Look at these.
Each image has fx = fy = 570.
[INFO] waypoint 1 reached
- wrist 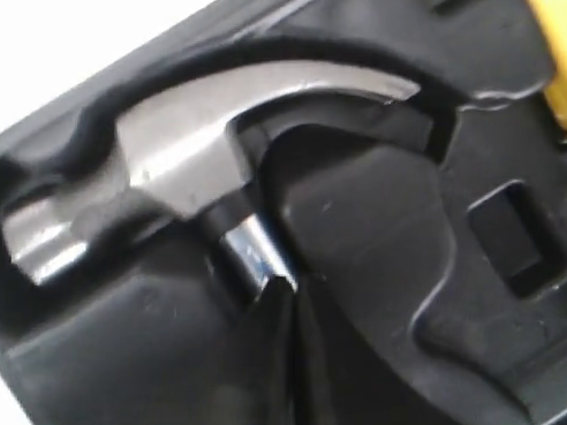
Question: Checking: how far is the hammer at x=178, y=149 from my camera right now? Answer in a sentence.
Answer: The camera depth at the hammer at x=178, y=149 is 12.6 cm.

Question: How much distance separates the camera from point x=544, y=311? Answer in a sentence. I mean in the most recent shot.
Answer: The distance from the camera to point x=544, y=311 comes out to 14.4 cm.

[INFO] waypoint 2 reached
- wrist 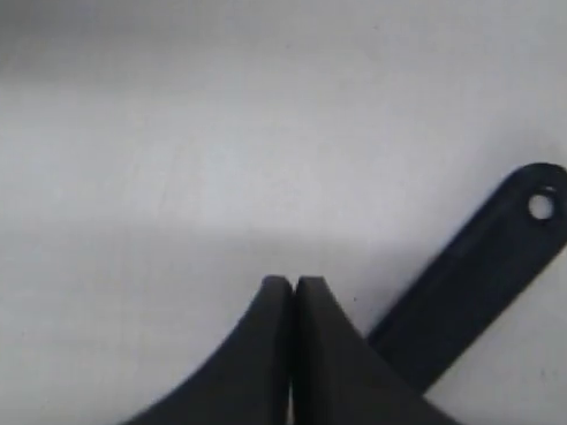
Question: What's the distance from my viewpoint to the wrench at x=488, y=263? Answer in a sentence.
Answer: In camera coordinates, the wrench at x=488, y=263 has a depth of 16.7 cm.

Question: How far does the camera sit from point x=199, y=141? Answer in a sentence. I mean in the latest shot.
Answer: Seen from the camera, point x=199, y=141 lies at a depth of 17.8 cm.

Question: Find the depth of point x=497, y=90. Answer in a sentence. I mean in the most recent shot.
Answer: The range from the camera to point x=497, y=90 is 18.0 cm.

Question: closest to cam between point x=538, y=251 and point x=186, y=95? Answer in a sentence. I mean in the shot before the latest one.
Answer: Between point x=538, y=251 and point x=186, y=95, the one closer to the camera is point x=186, y=95.

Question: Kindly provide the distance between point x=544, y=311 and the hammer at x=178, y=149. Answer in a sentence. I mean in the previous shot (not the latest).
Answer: A string stretched from point x=544, y=311 to the hammer at x=178, y=149 would measure 9.8 cm.

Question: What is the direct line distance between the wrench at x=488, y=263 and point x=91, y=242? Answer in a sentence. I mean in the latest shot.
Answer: The direct distance between the wrench at x=488, y=263 and point x=91, y=242 works out to 11.9 cm.

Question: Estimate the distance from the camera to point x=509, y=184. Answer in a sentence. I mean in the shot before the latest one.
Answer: The camera depth at point x=509, y=184 is 14.3 cm.

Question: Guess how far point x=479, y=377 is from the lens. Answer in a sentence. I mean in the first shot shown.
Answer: Point x=479, y=377 sits 14.0 cm from the camera.

